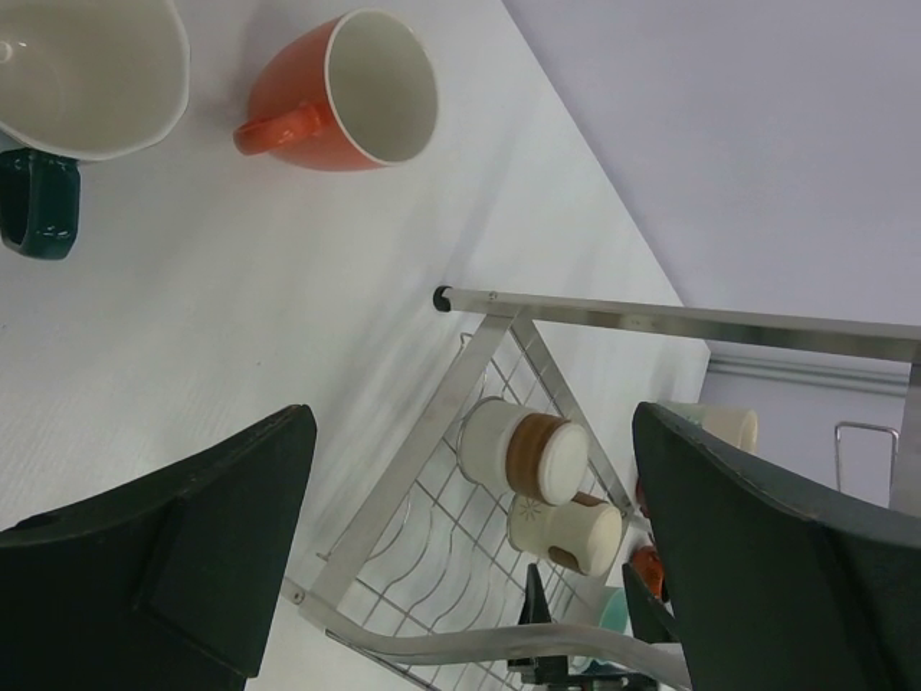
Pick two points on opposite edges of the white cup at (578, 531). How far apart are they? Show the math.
Physical span ≈ 10.3 cm
Endpoints: (512, 507), (618, 546)
Span in pixels = sqrt((618 - 512)^2 + (546 - 507)^2) = 113 px
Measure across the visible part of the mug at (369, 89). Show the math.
Physical span ≈ 11.1 cm
Endpoints: (252, 89), (436, 89)
Span in pixels = 436 - 252 = 184 px
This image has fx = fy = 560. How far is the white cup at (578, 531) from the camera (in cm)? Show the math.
Distance = focal length * physical span / span in pixels = 560 * 10.3 / 113 = 51.0 cm
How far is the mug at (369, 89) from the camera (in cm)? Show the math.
Distance = focal length * physical span / span in pixels = 560 * 11.1 / 184 = 33.8 cm
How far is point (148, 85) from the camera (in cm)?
23.2
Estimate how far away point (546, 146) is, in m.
0.598
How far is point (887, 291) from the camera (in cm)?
72.5
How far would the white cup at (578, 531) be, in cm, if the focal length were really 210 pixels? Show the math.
Distance = focal length * physical span / span in pixels = 210 * 10.3 / 113 = 19.1 cm
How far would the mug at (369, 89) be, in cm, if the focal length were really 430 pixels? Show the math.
Distance = focal length * physical span / span in pixels = 430 * 11.1 / 184 = 25.9 cm
